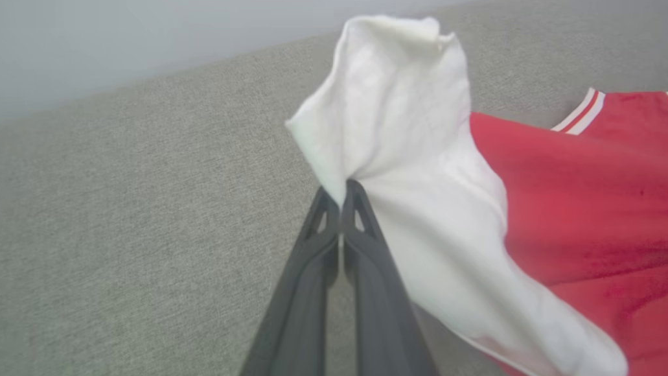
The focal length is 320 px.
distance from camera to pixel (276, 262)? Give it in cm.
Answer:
That's 18.6 cm.
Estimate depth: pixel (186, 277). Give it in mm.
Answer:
183 mm or so.
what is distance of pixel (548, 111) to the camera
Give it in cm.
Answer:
About 24.4 cm from the camera.
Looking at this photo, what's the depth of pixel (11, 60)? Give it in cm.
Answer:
35.7 cm or so.
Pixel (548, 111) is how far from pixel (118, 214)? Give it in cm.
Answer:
I'd say 32.6 cm.
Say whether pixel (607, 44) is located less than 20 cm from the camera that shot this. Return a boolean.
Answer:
False
